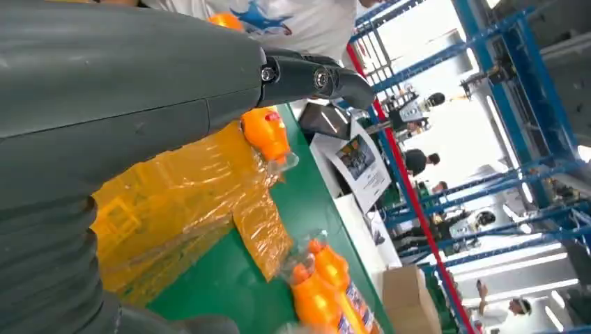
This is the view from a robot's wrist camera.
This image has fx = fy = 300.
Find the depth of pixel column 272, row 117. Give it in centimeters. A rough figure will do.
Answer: about 50 cm
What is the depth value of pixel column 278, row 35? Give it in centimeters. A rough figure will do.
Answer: about 74 cm
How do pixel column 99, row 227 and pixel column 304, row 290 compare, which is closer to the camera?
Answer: pixel column 99, row 227
